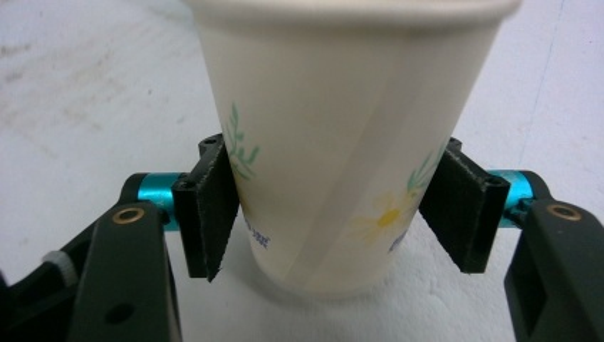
### What distance is the spot at column 281, row 174 from the camera at in centimetres?
approx. 6.5 cm

### Under 7.4 cm from the camera, the spot at column 336, row 307? (Y/N)
N

### Depth check: which is nearer the camera, the spot at column 497, row 260 or the spot at column 46, row 86?
the spot at column 497, row 260

### Let me know how far beyond the spot at column 329, row 220 the spot at column 576, row 66 sits along the viewing direction. Answer in centimetres.
approx. 11.7 cm

### Give the depth of the spot at column 480, row 191 relative to the camera. Answer in centimetres.
approx. 7.2 cm

### Work out how far the spot at column 497, row 260 is from the spot at column 329, row 220. Answer in centimetres.
approx. 8.6 cm

